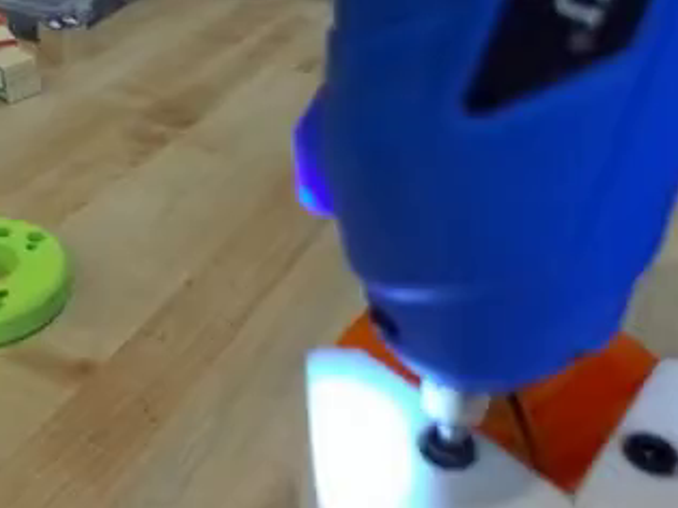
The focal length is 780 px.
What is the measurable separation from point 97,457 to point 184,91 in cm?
35.5

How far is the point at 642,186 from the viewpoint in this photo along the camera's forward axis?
85 millimetres

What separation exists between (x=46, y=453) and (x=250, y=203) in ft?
0.719

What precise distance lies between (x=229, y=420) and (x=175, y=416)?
0.025 metres

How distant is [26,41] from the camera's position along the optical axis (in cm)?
64.9

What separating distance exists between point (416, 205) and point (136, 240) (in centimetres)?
39.2

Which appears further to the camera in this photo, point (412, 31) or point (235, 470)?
point (235, 470)

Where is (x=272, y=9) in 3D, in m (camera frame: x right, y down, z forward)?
(-0.067, -0.242, 0.773)

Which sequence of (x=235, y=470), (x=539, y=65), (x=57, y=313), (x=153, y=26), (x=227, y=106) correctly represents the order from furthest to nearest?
(x=153, y=26), (x=227, y=106), (x=57, y=313), (x=235, y=470), (x=539, y=65)

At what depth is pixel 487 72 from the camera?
0.075m

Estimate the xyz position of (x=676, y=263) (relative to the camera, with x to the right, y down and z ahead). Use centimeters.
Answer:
(20.9, 0.6, 50.7)

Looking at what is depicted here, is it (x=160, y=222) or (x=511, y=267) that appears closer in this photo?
(x=511, y=267)

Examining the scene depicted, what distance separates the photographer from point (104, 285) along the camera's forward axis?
421 millimetres

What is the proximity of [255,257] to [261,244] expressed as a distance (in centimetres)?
1.3

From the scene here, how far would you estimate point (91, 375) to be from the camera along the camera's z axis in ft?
1.207

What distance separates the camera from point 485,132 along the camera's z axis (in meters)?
0.078

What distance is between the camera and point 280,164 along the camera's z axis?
21.32 inches

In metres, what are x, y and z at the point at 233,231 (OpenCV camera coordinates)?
(-0.065, -0.014, 0.473)

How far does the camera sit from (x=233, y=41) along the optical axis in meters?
0.700

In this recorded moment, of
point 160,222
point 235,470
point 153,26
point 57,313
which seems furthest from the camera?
point 153,26

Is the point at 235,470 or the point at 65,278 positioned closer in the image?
the point at 235,470

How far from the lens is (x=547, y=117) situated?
0.076 m

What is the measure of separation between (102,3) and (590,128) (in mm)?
693
